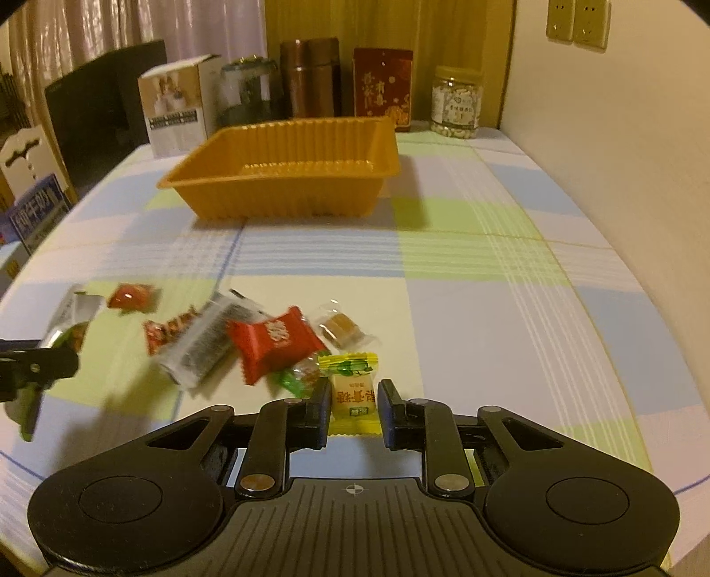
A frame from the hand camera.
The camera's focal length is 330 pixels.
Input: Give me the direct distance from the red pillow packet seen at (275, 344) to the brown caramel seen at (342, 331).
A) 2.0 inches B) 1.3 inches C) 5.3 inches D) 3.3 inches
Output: A) 2.0 inches
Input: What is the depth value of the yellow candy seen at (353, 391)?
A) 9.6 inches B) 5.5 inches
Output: B) 5.5 inches
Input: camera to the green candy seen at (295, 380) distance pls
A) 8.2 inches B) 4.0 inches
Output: A) 8.2 inches
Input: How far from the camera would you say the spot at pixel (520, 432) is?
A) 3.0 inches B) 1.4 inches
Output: A) 3.0 inches
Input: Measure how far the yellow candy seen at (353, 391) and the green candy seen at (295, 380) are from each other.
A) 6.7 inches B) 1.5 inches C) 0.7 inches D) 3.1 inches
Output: D) 3.1 inches
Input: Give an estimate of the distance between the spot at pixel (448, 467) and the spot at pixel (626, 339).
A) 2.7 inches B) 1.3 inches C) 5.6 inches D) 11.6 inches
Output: D) 11.6 inches
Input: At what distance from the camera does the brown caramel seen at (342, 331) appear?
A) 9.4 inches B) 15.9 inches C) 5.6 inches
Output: A) 9.4 inches
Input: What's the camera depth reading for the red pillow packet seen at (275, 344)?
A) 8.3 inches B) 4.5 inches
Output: A) 8.3 inches
